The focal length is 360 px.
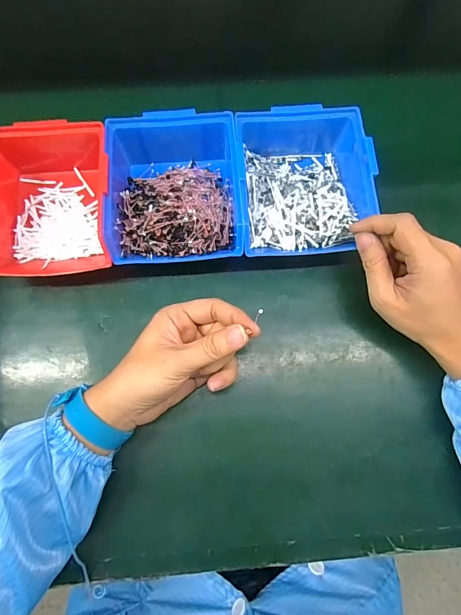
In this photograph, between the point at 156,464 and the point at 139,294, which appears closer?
the point at 156,464

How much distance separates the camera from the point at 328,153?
393 mm

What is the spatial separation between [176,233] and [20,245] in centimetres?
16.5

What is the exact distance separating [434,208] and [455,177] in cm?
4.9

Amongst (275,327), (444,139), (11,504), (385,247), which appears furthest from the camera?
(444,139)

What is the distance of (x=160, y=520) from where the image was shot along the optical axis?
1.033 ft

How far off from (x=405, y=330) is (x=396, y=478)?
0.446ft

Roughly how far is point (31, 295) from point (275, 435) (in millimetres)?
276

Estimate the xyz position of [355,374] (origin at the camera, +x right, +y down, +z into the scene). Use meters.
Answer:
(0.122, 0.066, 0.347)

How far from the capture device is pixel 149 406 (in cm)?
29.1

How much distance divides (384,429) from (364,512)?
75 mm

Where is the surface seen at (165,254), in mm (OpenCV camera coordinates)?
(-62, -50, 341)

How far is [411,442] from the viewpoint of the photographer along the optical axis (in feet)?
1.093

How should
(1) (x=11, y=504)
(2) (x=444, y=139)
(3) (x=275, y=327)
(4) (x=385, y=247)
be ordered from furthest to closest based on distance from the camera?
1. (2) (x=444, y=139)
2. (3) (x=275, y=327)
3. (4) (x=385, y=247)
4. (1) (x=11, y=504)

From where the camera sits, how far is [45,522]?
0.907 ft

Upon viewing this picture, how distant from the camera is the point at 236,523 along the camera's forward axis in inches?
12.51

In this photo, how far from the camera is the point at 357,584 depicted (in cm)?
41.8

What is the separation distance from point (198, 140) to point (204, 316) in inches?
7.57

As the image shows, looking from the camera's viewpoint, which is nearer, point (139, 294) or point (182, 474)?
point (182, 474)

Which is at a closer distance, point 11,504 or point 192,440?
point 11,504

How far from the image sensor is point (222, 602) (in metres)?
0.383

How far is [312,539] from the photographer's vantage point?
31.7 cm

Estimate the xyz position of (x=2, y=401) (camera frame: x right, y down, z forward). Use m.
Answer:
(-0.222, 0.092, 0.346)
